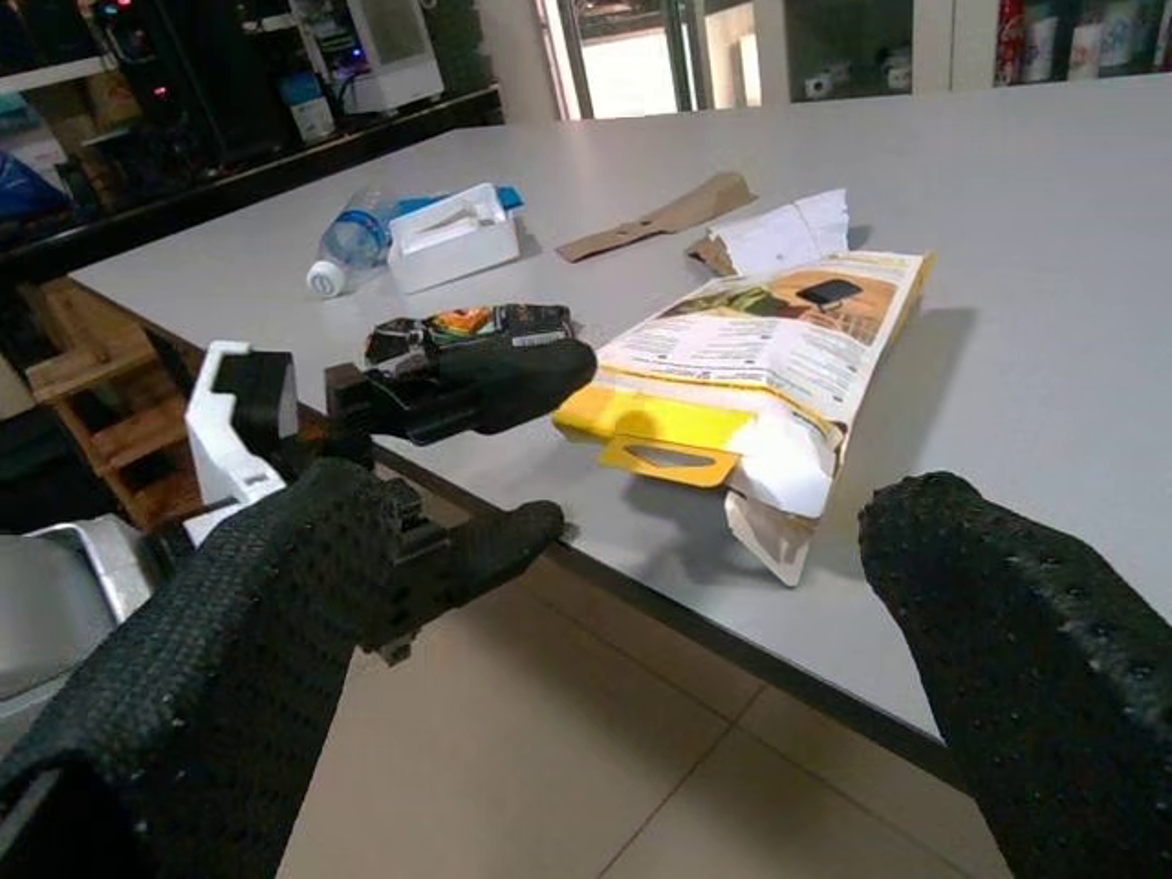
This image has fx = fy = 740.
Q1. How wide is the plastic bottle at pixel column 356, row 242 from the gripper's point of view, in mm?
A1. 56

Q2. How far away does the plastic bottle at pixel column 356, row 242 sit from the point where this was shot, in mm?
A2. 652

